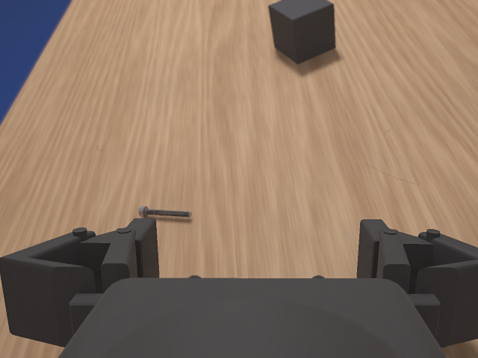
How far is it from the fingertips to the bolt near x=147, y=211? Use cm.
7.5 centimetres
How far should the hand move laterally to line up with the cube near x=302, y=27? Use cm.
right by 2.8 centimetres
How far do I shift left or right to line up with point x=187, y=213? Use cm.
left by 3.6 centimetres
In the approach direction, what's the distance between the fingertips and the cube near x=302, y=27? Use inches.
5.6 inches
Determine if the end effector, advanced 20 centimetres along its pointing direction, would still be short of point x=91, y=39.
yes
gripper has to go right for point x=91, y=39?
no
